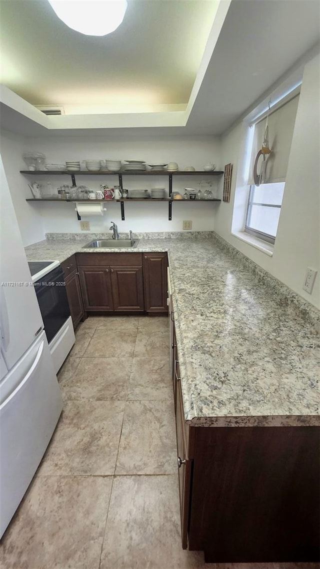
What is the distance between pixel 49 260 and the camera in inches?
81.7

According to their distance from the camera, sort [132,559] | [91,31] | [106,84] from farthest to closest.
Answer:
[106,84], [91,31], [132,559]

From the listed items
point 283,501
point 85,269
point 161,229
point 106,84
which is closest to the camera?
point 283,501

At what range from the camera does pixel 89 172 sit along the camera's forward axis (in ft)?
8.36

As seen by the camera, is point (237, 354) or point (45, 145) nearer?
point (237, 354)

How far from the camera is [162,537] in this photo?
1021 millimetres

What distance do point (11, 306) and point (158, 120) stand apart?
222cm

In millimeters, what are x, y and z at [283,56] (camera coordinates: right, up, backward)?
(625, 1153, -1112)

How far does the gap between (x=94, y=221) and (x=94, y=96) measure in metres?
1.29

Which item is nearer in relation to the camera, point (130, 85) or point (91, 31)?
point (91, 31)

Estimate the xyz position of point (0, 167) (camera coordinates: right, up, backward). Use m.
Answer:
(-0.73, 0.54, -1.01)

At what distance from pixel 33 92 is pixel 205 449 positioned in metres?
3.07

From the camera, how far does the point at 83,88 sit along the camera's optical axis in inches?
80.0

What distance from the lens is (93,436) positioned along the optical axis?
4.73 ft

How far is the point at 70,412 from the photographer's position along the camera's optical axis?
161 cm

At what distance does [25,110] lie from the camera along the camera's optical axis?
1.93 metres

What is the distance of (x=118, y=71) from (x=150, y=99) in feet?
2.08

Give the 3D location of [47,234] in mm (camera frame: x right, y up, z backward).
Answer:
(-1523, 682, -2988)

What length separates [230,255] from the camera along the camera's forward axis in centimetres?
213

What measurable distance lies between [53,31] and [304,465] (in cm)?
245

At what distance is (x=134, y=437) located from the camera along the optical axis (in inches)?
56.2

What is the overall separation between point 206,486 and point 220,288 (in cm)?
99

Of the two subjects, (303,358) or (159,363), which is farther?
(159,363)
